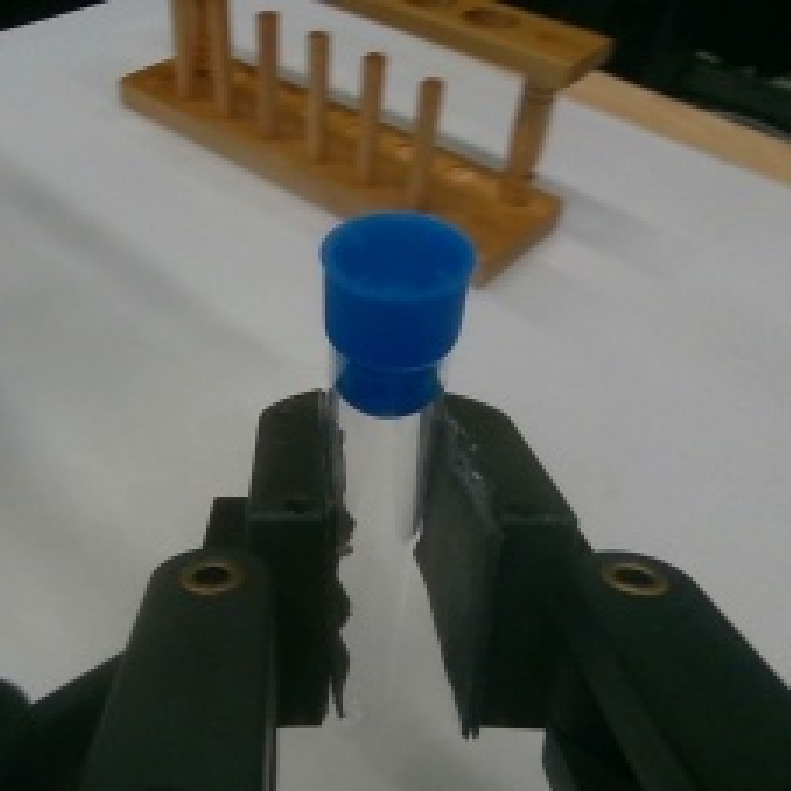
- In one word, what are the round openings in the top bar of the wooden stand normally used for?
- Holding
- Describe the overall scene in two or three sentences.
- A black two-fingered gripper holds a clear tube with a stopper in its top. Behind it, a wooden rack with a row of upright pegs stands on a white surface. The area beyond the surface is dark.
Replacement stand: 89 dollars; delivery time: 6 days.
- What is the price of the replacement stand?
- The replacement stand costs 89 dollars.
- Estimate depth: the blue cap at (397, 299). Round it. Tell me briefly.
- 3 in, roughly.
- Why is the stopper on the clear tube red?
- It isn't red; it's blue.
